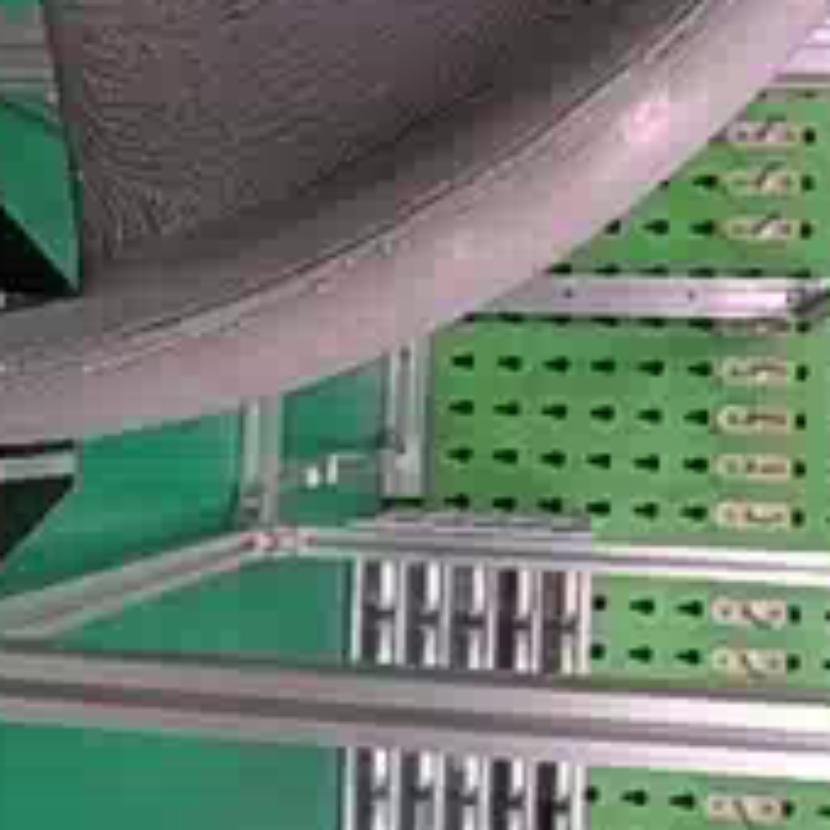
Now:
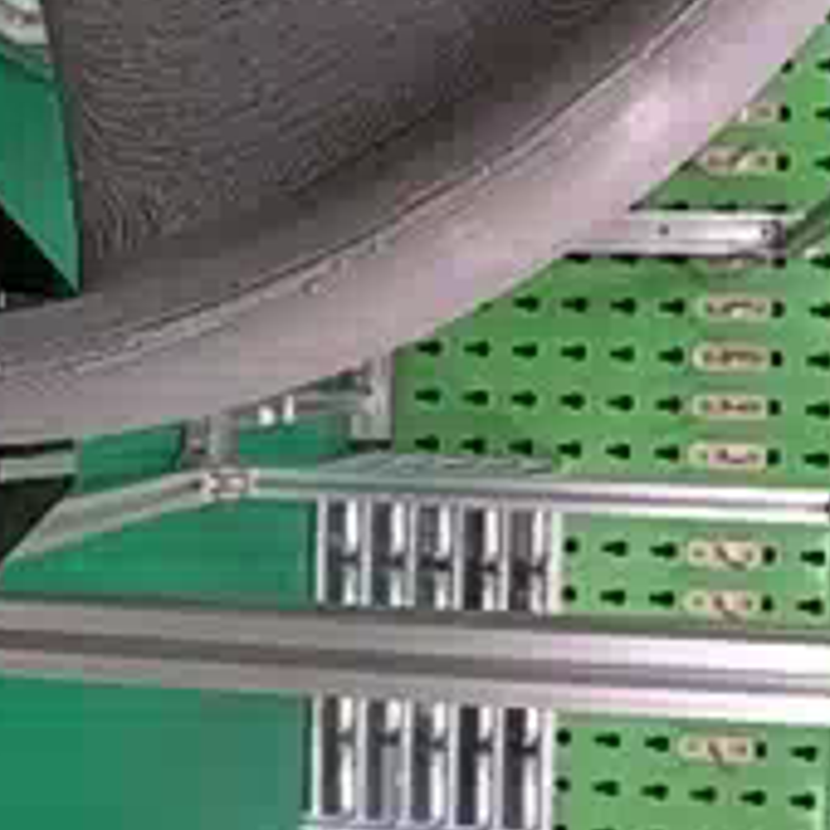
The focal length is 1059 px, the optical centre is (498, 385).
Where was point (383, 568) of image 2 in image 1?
[417, 626]
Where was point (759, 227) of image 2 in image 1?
[783, 293]
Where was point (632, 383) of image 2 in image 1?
[659, 443]
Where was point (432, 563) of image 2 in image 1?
[465, 621]
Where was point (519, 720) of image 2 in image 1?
[550, 775]
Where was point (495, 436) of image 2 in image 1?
[525, 495]
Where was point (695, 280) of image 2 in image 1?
[721, 344]
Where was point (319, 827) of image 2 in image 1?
out of view
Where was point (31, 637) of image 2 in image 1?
[149, 695]
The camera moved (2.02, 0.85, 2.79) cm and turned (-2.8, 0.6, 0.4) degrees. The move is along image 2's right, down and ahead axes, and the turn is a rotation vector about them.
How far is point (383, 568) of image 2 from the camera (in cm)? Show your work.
In image 1: (417, 626)
Lens distortion: small
With the camera's turn undone = (417, 626) rotated by (2.8, -0.6, -0.4) degrees = (408, 573)
Disparity in x = 408 - 383 = 25 px
Pixels from centre = 408 - 498 = -90 px
Depth = (focal length · move right - pixels from centre · move ahead) / disparity = (1059 · 2.02 - (-90) · 2.79) / 25 = (2139.18 - (-251.1)) / 25 = 2390.28 / 25 = 95.6 cm
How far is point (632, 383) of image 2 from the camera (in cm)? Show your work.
In image 1: (659, 443)
Lens distortion: small
With the camera's turn undone = (659, 443) rotated by (2.8, -0.6, -0.4) degrees = (648, 390)
Disparity in x = 648 - 632 = 16 px
Pixels from centre = 648 - 498 = 150 px
Depth = (focal length · move right - pixels from centre · move ahead) / disparity = (1059 · 2.02 - 150 · 2.79) / 16 = (2139.18 - 418.5) / 16 = 1720.68 / 16 = 107.5 cm
